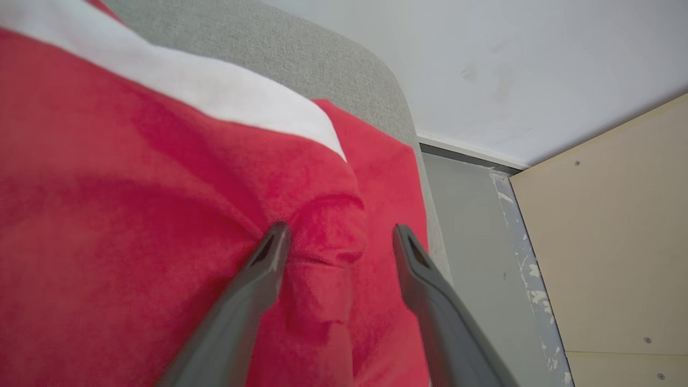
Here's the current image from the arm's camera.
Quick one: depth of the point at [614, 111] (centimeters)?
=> 66.2
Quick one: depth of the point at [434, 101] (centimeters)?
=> 59.7
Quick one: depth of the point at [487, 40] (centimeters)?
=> 44.2
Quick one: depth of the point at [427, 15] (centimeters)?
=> 39.6
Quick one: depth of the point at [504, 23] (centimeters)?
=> 41.5
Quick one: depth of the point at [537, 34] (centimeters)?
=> 43.6
